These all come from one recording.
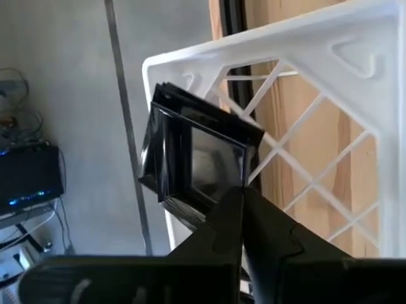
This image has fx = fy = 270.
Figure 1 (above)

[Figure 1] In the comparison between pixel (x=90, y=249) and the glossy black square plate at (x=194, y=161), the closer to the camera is the glossy black square plate at (x=194, y=161).
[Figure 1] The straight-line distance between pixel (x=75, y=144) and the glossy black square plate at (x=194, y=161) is 7.4 feet.
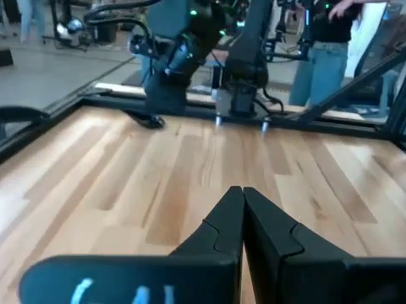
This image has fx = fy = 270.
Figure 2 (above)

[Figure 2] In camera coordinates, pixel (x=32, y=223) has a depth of 1.0 feet.
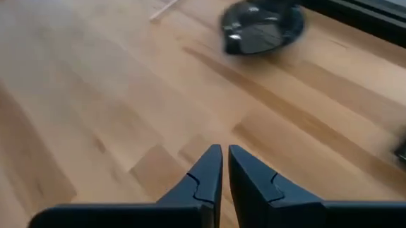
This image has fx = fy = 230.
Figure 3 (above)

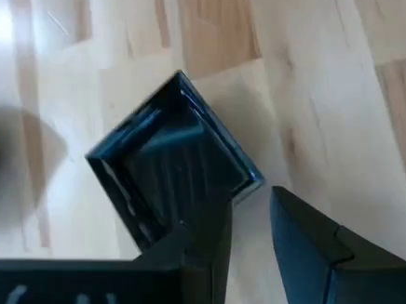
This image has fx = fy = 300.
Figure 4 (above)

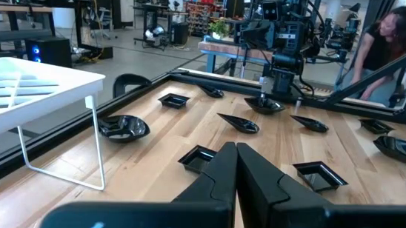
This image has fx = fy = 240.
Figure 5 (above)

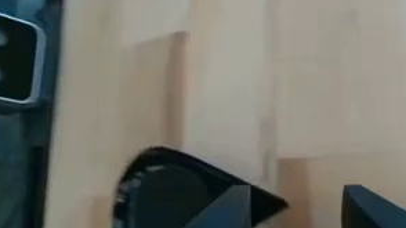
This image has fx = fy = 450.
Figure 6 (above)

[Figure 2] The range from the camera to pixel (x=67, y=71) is 13.0 feet.
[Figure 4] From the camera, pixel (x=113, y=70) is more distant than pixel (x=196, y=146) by 0.1 feet.
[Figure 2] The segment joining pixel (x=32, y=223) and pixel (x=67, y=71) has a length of 13.8 feet.
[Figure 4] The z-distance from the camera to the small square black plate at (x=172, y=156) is 0.5 feet.
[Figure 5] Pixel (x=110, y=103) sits 1.8 feet from the camera.
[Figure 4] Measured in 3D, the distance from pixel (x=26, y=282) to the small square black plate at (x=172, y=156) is 0.3 feet.
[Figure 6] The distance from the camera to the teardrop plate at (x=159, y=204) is 0.5 feet.
